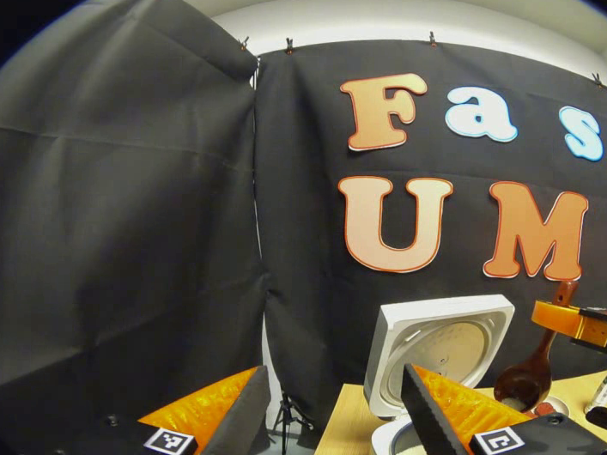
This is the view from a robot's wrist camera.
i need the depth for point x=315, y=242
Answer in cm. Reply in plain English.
Estimated at 84.0 centimetres.
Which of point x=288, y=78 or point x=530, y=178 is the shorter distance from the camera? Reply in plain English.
Looks like point x=530, y=178.
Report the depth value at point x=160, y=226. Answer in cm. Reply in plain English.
Estimated at 52.5 centimetres.
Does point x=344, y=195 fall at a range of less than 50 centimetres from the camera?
No.
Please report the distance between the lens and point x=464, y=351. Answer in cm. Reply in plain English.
It's 28.8 centimetres away.
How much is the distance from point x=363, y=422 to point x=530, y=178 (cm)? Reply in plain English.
My estimate is 86.9 centimetres.
